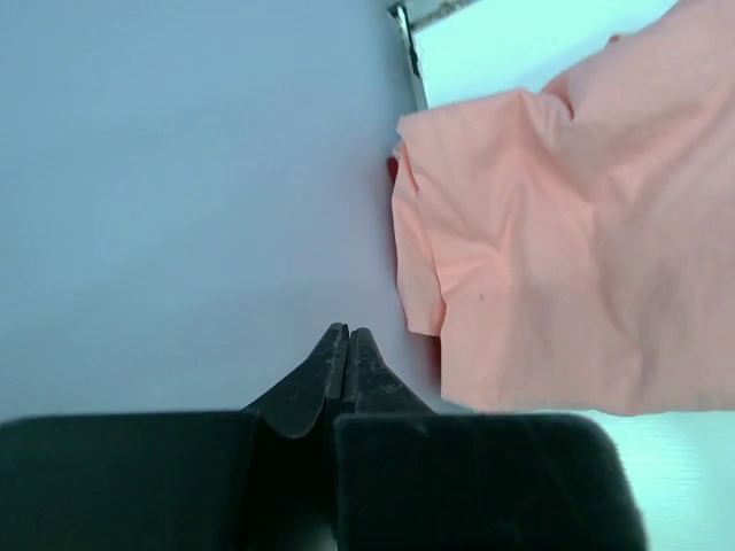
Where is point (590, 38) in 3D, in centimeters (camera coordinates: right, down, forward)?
(16.7, -18.5, 33.8)

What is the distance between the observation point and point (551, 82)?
0.300 metres

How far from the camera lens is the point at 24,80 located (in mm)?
151

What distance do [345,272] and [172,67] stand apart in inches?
5.90

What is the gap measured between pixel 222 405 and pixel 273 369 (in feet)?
0.118

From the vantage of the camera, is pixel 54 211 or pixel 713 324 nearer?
pixel 54 211

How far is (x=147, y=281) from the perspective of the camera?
177 mm

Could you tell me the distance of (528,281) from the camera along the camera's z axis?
0.328 meters

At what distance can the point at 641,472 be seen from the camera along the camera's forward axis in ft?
1.082

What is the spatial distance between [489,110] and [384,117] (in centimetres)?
10.7

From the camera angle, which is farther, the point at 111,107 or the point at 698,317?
the point at 698,317

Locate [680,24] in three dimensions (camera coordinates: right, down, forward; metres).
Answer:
(0.176, -0.146, 0.253)

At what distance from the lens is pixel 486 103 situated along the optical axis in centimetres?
30.4

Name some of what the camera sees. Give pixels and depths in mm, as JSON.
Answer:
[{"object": "pink shirt", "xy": [551, 230], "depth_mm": 316}]

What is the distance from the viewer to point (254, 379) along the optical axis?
0.707 feet

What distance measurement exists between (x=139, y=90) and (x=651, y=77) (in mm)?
276

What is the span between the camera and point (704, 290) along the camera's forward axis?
27.1 cm

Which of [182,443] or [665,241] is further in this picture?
[665,241]
